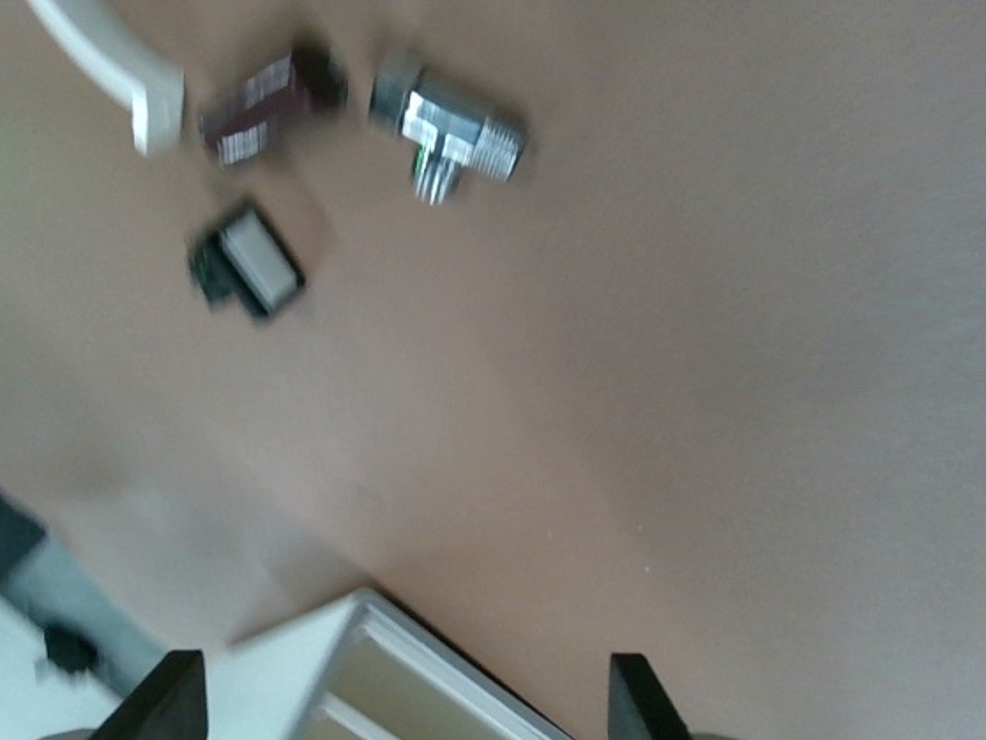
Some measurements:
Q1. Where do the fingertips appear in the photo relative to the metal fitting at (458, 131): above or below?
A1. below

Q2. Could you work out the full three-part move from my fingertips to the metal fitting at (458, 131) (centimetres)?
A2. 1.3cm right, 16.2cm up, 9.5cm forward

